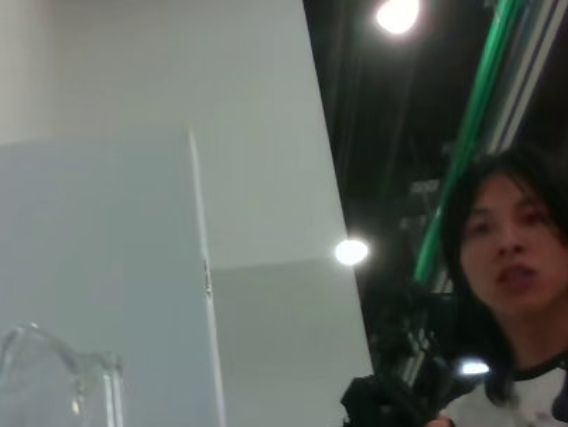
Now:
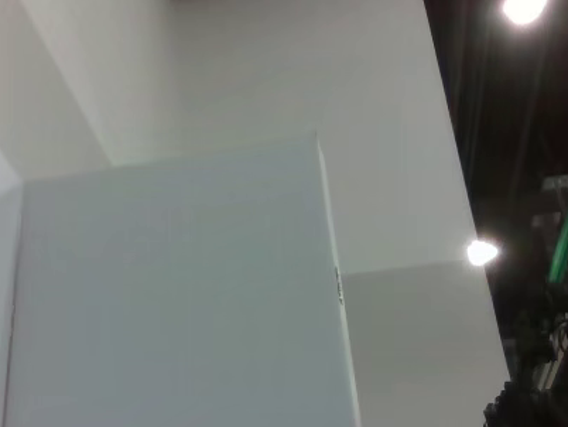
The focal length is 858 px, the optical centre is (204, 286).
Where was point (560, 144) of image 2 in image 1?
[427, 151]
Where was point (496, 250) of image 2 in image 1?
[365, 251]
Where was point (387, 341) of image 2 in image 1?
[258, 336]
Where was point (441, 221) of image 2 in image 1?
[313, 219]
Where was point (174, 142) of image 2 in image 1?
[50, 127]
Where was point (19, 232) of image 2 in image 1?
out of view
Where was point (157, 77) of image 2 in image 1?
[33, 58]
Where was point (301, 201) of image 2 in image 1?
[172, 192]
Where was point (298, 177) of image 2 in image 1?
[170, 168]
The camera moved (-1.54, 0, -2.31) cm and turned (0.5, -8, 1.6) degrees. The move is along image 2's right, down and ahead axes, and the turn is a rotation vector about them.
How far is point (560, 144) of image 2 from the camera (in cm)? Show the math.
Match in image 1: (427, 151)
Lens distortion: small
Corrected for the turn = (427, 151) rotated by (-0.5, 8, -1.6) degrees = (556, 144)
Disparity in x = 556 - 560 = -4 px, too small to triangulate
Depth ≈ 406.3 cm
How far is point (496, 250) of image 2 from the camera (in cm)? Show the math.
Match in image 1: (365, 251)
Lens distortion: small
Corrected for the turn = (365, 251) rotated by (-0.5, 8, -1.6) degrees = (492, 251)
Disparity in x = 492 - 496 = -4 px, too small to triangulate
Depth ≈ 484.5 cm
